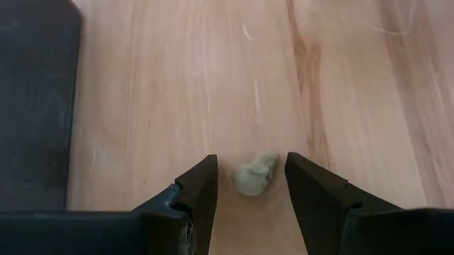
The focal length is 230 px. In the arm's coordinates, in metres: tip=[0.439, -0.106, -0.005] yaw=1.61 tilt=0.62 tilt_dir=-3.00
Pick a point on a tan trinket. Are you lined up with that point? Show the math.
Tan trinket: pixel (253, 176)
Going straight down, the gripper lands at: (250, 170)
Gap right in the image ≈ 0.001 m
Gap up in the image ≈ -0.004 m
Image right, in the arm's axes = (cos(yaw), sin(yaw)) = (cos(1.61), sin(1.61)) = (-0.039, 0.999)
Image up, in the arm's axes = (-sin(yaw), cos(yaw)) = (-0.999, -0.039)
Move = gap right × image right + gap up × image up = 0.001 × (-0.039, 0.999) + (-0.004) × (-0.999, -0.039) = (0.004, 0.001) m
Goal = tip + move = (0.439, -0.106) + (0.004, 0.001) = (0.443, -0.105) m
Distance to move = √(0.004² + 0.001²) = 0.004 m
Lined up (within 0.02 m)? 0.004 < 0.02, so yes
